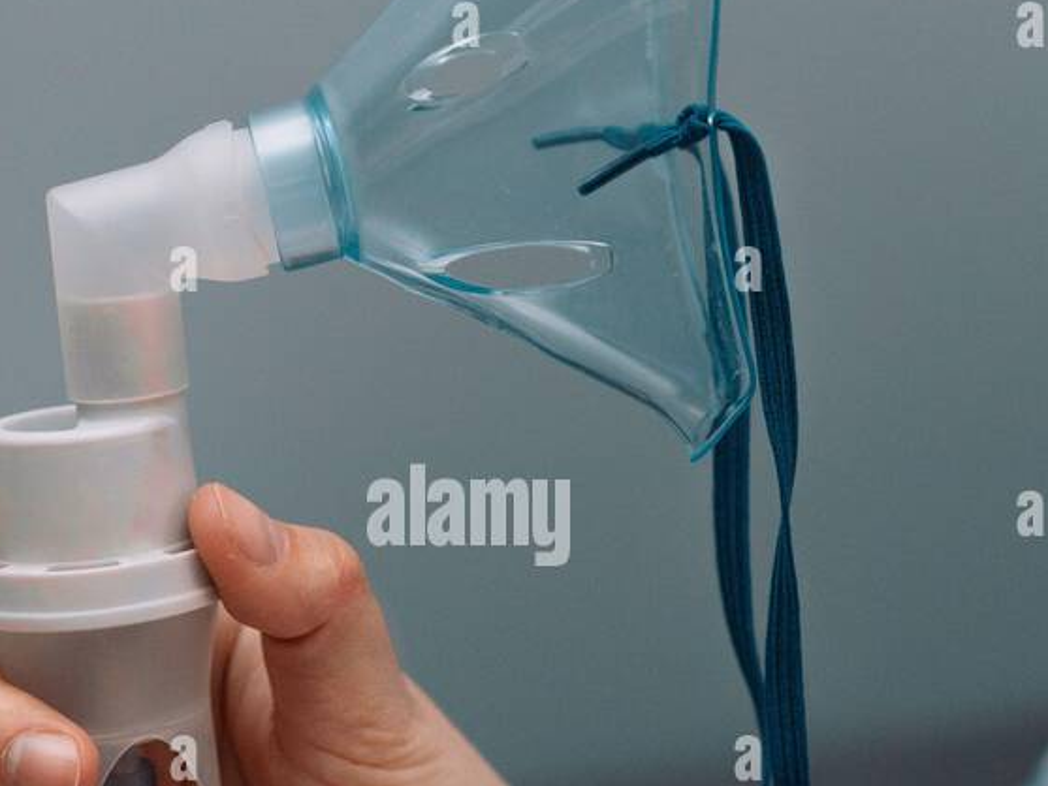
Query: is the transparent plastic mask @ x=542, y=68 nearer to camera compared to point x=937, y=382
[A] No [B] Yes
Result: B
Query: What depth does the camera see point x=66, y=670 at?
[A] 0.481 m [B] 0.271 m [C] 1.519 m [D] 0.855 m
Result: A
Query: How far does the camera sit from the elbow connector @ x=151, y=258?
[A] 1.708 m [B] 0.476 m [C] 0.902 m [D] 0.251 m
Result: B
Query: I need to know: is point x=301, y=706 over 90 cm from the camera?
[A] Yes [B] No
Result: B
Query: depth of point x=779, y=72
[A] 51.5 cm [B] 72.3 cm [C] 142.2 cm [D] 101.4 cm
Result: B
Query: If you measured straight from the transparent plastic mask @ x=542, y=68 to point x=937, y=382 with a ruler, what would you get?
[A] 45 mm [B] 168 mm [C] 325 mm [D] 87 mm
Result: C
